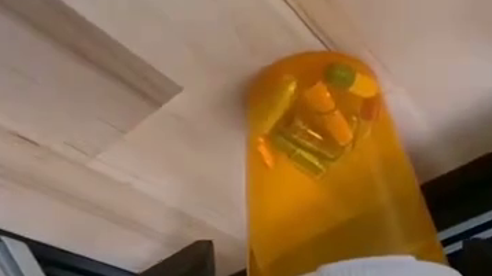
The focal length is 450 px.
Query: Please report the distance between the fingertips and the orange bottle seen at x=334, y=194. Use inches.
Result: 1.0 inches
